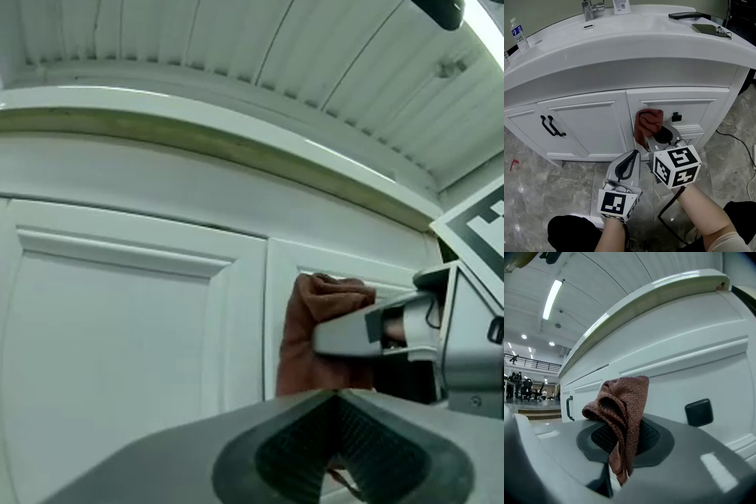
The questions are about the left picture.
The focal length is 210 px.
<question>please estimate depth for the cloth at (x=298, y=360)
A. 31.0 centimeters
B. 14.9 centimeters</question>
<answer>B. 14.9 centimeters</answer>
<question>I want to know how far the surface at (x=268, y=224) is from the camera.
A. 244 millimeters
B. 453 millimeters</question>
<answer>A. 244 millimeters</answer>
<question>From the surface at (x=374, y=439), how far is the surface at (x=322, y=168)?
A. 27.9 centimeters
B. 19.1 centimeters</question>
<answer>A. 27.9 centimeters</answer>
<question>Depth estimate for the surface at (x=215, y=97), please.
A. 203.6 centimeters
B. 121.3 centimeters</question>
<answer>A. 203.6 centimeters</answer>
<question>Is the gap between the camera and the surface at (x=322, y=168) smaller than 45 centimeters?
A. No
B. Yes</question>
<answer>B. Yes</answer>
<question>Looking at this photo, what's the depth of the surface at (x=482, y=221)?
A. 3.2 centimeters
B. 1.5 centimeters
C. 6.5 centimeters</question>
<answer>C. 6.5 centimeters</answer>
